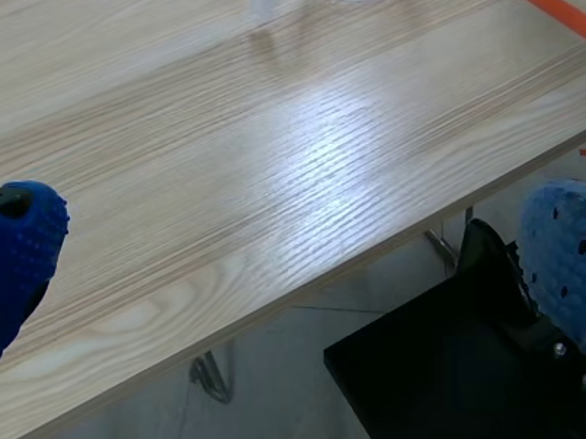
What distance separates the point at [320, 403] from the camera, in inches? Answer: 39.1
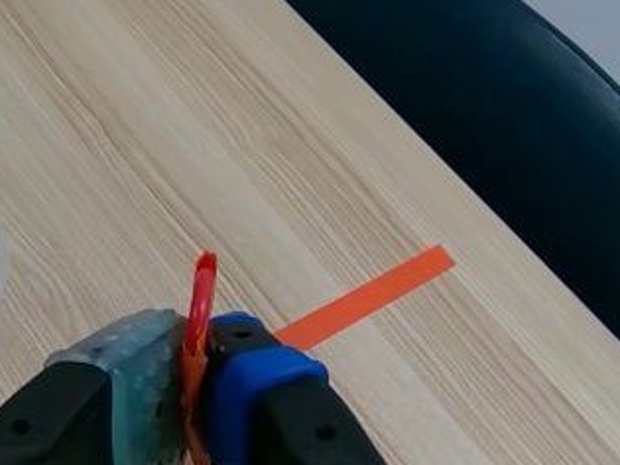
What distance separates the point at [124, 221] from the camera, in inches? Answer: 19.4
